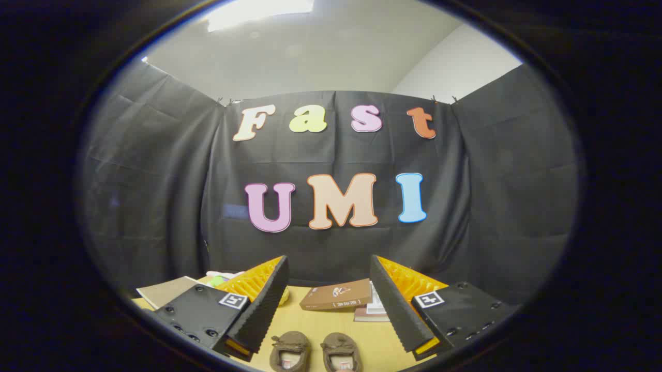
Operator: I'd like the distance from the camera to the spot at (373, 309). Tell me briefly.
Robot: 40.4 cm or so.
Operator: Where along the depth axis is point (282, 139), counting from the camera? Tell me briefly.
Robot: Approximately 100.6 cm.
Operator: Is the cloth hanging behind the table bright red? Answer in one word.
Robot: No
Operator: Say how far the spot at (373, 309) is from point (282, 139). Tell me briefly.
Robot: roughly 111.4 cm
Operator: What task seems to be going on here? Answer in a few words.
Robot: Possibly handling a pair of shoes
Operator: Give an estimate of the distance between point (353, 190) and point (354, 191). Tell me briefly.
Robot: It comes to 0.7 cm.
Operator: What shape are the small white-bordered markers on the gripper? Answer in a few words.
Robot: Roughly square
